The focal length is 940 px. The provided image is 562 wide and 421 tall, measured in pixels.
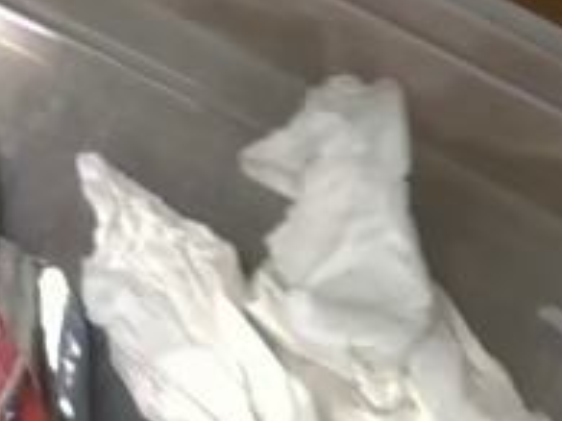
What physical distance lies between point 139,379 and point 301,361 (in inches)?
1.38

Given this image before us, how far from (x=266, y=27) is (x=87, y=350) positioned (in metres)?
0.085

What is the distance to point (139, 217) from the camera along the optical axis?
204 millimetres

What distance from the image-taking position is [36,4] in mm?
217

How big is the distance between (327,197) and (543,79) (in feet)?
0.289

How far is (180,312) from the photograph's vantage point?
0.644ft

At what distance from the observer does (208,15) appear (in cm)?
21.7

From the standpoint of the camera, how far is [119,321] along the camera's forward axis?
0.200m

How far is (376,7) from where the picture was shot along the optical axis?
22.2cm

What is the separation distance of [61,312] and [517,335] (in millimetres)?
106

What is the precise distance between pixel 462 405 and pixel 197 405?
54mm

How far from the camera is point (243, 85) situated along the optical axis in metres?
0.218

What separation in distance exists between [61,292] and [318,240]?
0.068 meters

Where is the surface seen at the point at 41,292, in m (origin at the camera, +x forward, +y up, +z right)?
(0.207, -0.018, -0.054)

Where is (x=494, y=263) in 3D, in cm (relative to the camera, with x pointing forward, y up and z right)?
(22.4, -1.3, 5.0)

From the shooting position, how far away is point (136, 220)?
0.204 metres

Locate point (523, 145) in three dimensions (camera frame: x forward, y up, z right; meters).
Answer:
(0.221, 0.015, 0.055)

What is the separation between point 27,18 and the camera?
217 mm
